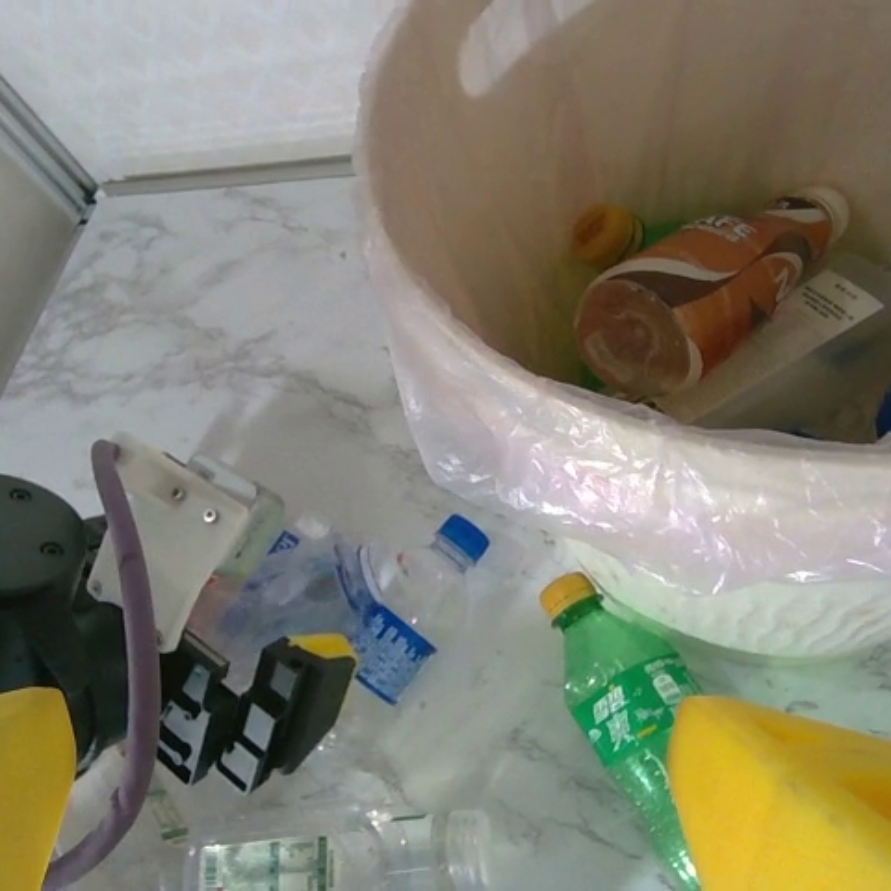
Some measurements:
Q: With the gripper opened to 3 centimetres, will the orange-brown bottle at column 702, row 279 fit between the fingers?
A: no
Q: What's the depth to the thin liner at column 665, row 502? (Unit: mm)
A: about 153 millimetres
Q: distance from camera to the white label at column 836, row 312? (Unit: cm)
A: about 33.4 centimetres
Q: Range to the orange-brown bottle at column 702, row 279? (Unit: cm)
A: about 28.6 centimetres
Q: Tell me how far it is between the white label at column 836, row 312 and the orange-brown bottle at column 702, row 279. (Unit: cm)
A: about 9.7 centimetres
